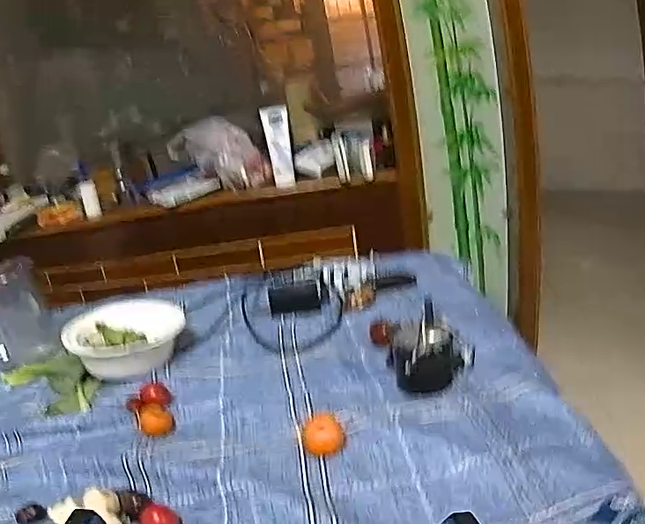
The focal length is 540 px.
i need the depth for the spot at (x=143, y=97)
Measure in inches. 49.7
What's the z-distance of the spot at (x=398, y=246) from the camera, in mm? 1138
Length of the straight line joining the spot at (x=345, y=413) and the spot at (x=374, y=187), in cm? 69.0
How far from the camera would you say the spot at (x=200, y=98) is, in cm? 124.4
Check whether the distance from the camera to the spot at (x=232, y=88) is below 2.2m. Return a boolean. true
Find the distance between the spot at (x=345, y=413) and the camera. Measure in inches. 18.8
